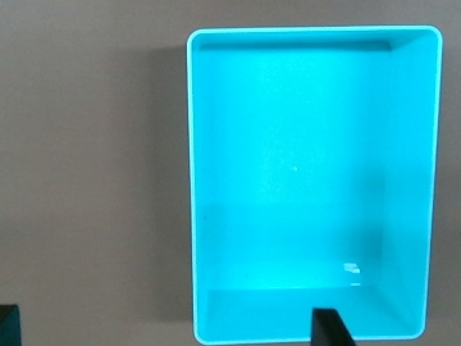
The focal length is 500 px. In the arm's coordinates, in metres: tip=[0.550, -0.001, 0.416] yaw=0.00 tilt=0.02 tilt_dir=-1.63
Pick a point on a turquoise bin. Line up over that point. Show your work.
Turquoise bin: pixel (315, 119)
Going straight down, the gripper lands at: (188, 155)
Error right in the picture ≈ 0.140 m
Error up in the picture ≈ 0.025 m
Picture right, in the arm's axes = (cos(yaw), sin(yaw)) = (cos(0.00), sin(0.00)) = (1.000, 0.000)
Picture up, in the arm's axes = (-sin(yaw), cos(yaw)) = (0.000, 1.000)
Move = error right × picture right + error up × picture up = 0.140 × (1.000, 0.000) + 0.025 × (0.000, 1.000) = (0.140, 0.025) m
New position = tip + move = (0.550, -0.001) + (0.140, 0.025) = (0.690, 0.024) m
Distance to move = √(0.140² + 0.025²) = 0.142 m
Lined up before moving (within 0.02 m)? 0.142 ≥ 0.02, so no
